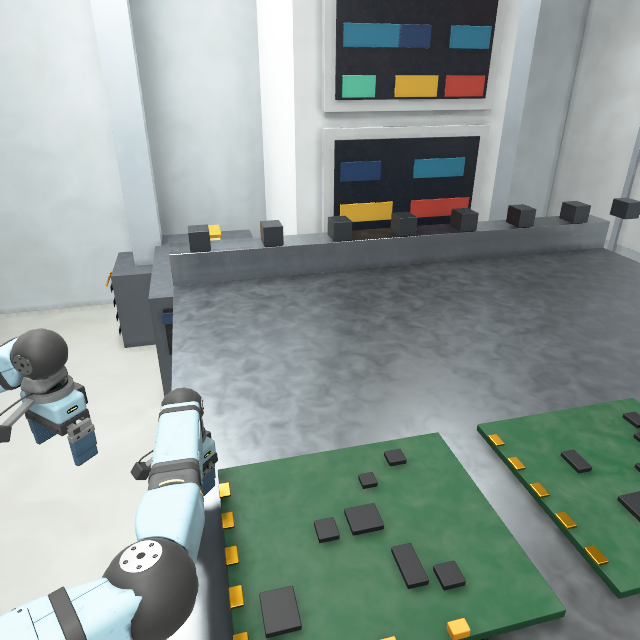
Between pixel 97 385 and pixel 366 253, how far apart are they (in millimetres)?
1776

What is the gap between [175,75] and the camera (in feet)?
10.996

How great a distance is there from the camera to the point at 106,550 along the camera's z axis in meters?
1.883

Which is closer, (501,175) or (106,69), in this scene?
(106,69)

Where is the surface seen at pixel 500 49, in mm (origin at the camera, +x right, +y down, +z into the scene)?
(857, -1284, 2384)

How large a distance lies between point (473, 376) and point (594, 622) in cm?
69.8

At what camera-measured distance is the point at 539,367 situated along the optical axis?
1441 millimetres

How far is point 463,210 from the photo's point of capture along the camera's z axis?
2237mm

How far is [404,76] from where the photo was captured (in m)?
2.274

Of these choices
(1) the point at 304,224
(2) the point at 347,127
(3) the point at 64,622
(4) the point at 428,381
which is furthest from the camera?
(1) the point at 304,224

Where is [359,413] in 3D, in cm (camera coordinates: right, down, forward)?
(9.8, 23.2, 124.4)

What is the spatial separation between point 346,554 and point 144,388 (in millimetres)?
2249

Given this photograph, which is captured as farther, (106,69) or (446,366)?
(106,69)

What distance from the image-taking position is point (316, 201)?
2.479 metres

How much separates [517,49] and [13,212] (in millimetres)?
3492

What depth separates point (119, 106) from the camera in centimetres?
281.8

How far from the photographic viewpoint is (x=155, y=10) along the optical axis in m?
3.172

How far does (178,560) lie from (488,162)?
2561 mm

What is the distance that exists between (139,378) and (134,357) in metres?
0.266

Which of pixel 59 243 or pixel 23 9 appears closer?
pixel 23 9

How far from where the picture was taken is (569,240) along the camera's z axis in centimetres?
236.9

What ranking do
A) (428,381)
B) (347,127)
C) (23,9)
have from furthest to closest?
(23,9), (347,127), (428,381)

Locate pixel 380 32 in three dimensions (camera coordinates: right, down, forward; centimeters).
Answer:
(26.2, -124.3, 217.1)
